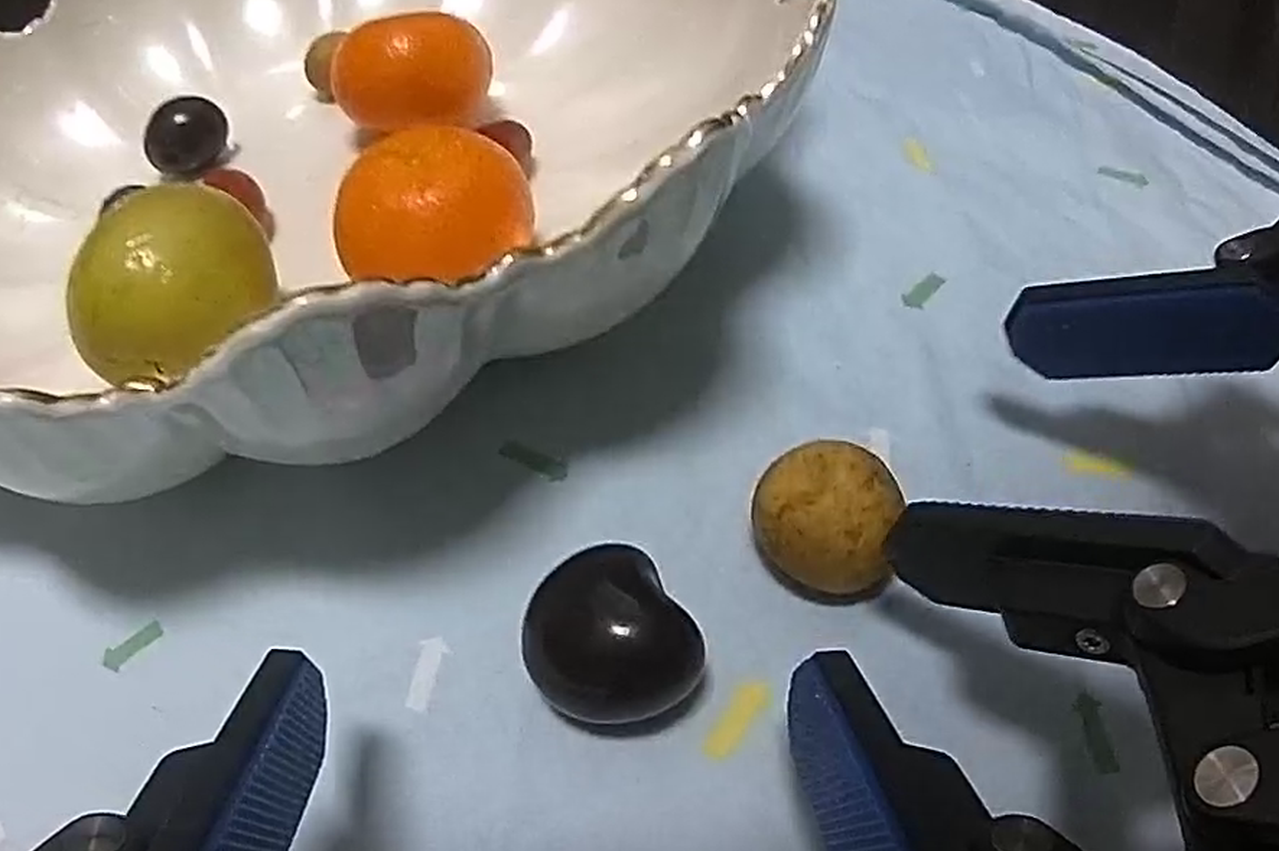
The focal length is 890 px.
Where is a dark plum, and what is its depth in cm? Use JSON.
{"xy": [611, 636], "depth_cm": 13.0}
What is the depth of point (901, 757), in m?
0.088
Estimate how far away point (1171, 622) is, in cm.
7.9
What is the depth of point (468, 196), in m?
0.181
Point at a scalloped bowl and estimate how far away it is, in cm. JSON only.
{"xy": [640, 266], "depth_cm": 14.5}
